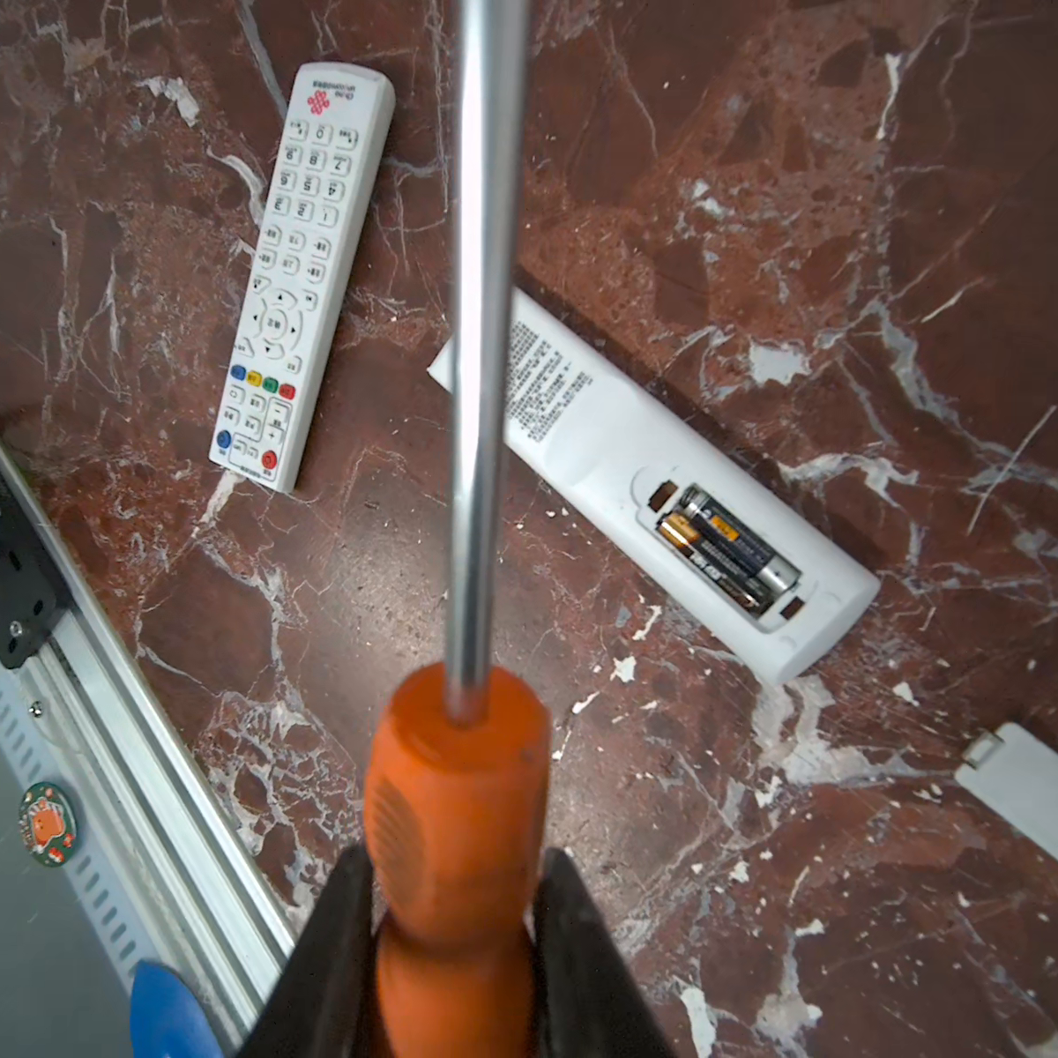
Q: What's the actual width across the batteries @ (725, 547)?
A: I'd say 0.022 meters.
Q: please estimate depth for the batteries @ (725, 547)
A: 0.214 meters or so.
